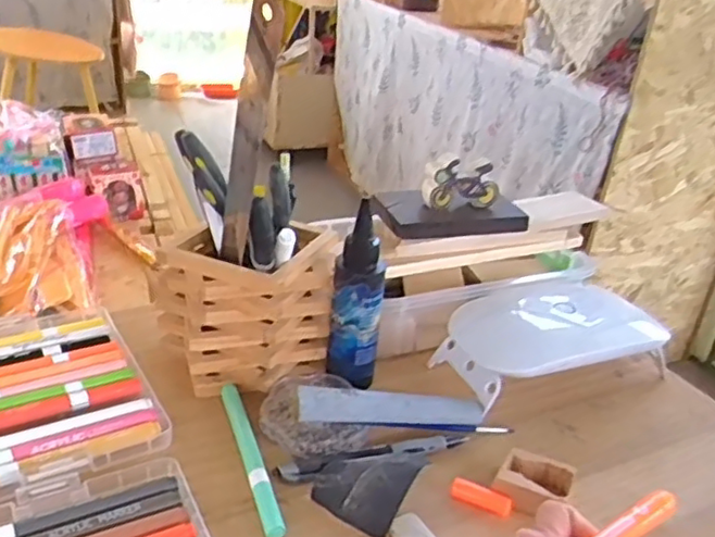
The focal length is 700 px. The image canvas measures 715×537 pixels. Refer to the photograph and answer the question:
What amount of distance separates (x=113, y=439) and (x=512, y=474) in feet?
0.845

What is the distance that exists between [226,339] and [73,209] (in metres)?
1.211

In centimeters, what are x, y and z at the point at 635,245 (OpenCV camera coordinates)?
(60.7, -5.1, 152.2)

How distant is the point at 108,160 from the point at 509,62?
96.4 cm

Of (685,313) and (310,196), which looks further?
(310,196)

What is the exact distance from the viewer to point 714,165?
1.448m

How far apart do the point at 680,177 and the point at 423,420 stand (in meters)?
1.148

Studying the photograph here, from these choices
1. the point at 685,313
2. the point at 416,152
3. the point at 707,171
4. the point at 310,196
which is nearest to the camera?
the point at 707,171

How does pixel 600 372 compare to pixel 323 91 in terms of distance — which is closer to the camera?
pixel 600 372

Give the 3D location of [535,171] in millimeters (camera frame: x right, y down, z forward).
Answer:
(395, -216, 1547)

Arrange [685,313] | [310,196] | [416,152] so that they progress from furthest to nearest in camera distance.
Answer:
[310,196]
[416,152]
[685,313]

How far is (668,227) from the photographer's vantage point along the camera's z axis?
4.937ft

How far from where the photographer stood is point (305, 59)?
2.336 meters

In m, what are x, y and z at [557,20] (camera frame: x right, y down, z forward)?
(0.395, -0.489, 1.372)

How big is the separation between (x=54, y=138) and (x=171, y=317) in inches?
53.65

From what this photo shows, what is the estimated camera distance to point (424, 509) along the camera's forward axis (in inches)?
16.99

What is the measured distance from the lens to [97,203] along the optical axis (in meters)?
1.603

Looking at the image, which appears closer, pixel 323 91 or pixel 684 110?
pixel 684 110

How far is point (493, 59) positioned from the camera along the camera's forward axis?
1.556 metres

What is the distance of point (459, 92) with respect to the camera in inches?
67.33

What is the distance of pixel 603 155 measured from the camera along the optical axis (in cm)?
133.1

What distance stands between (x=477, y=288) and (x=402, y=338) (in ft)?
0.258

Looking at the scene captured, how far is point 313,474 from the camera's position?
1.448 feet
